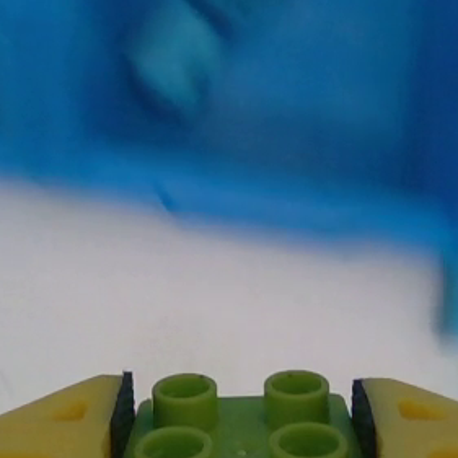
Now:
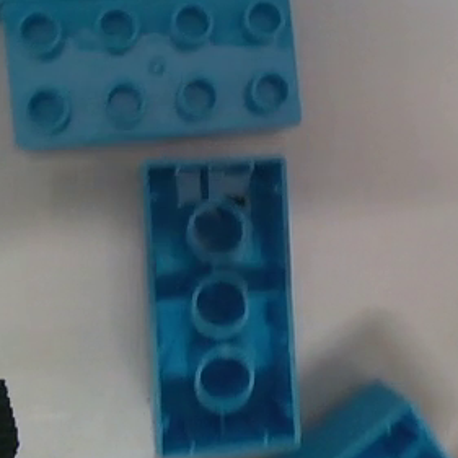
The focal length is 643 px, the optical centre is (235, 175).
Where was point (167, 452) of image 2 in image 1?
out of view
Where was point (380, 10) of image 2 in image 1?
out of view
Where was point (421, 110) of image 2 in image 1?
out of view
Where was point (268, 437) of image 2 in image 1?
out of view
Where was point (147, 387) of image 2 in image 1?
out of view
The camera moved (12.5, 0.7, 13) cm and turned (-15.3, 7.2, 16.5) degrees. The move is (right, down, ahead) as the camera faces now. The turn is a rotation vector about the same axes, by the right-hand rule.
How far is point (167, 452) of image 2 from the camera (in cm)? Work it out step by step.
Match in image 1: out of view, so can't triangulate
Estimated depth ≈ 13.6 cm
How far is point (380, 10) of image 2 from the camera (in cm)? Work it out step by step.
Match in image 1: out of view, so can't triangulate
Estimated depth ≈ 17.0 cm
